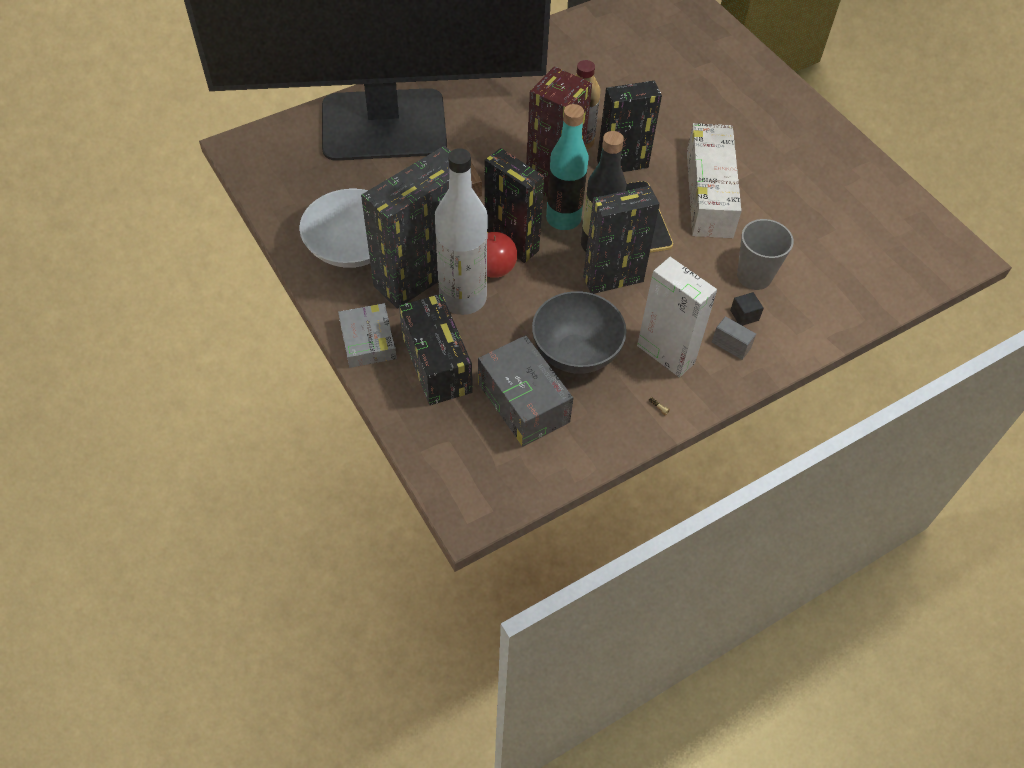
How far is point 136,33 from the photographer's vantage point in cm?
308.0

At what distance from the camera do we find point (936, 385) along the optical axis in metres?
1.43

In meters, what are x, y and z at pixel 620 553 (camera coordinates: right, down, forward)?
(0.231, 0.360, 2.171)

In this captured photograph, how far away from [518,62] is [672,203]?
358 millimetres

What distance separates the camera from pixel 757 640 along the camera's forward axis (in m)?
2.07

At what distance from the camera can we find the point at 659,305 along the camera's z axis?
1475 mm

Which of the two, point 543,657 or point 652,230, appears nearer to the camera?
point 543,657

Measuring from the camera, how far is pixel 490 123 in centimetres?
185.5

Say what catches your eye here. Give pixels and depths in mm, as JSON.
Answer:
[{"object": "bowl", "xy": [578, 331], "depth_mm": 1591}]

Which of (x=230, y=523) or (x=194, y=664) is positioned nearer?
(x=194, y=664)

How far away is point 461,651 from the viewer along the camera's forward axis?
2.04 meters

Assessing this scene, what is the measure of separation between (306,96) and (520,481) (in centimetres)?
188.1

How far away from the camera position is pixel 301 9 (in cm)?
162.5

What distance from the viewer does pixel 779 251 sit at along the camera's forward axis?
1.63 metres

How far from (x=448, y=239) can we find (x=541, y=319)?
0.649 ft

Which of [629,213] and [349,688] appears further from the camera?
[349,688]

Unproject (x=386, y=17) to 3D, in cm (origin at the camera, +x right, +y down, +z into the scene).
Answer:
(-20.3, -59.3, 165.3)

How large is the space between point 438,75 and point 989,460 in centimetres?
151.1
